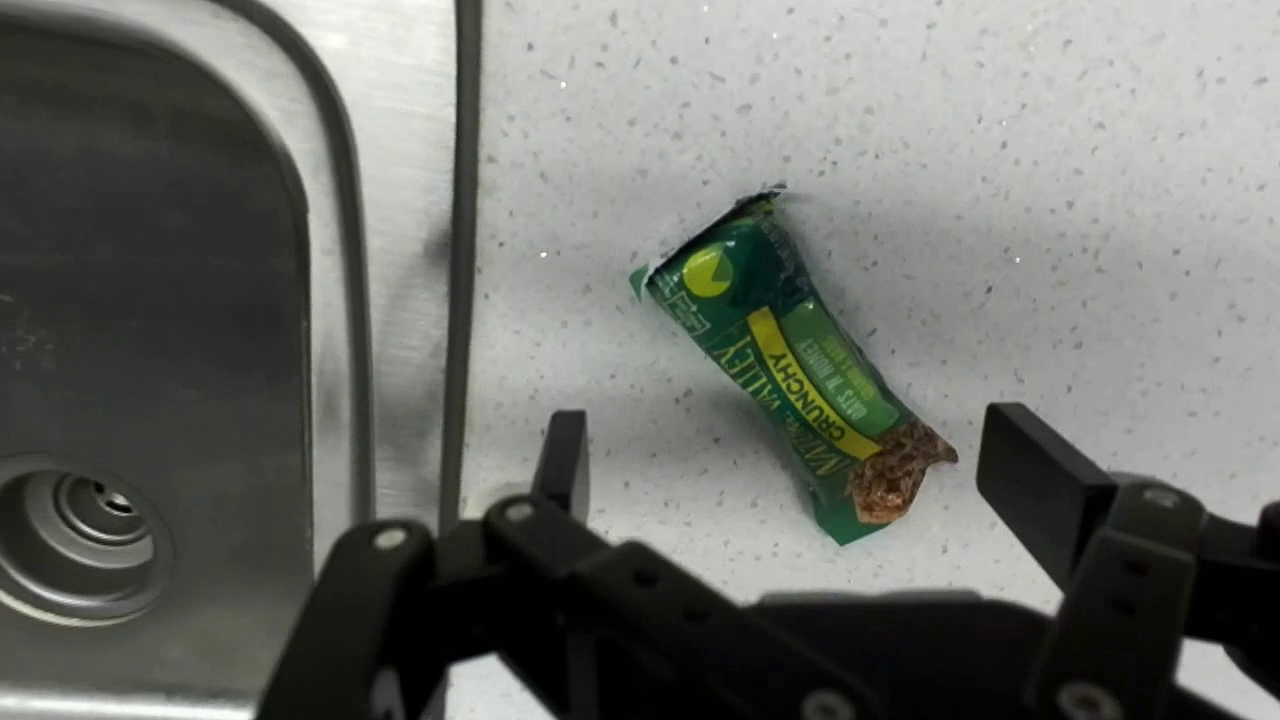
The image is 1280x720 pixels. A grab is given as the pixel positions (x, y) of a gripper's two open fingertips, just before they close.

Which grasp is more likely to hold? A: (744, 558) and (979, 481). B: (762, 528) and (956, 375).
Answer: B

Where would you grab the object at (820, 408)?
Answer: [[734, 427], [879, 324]]

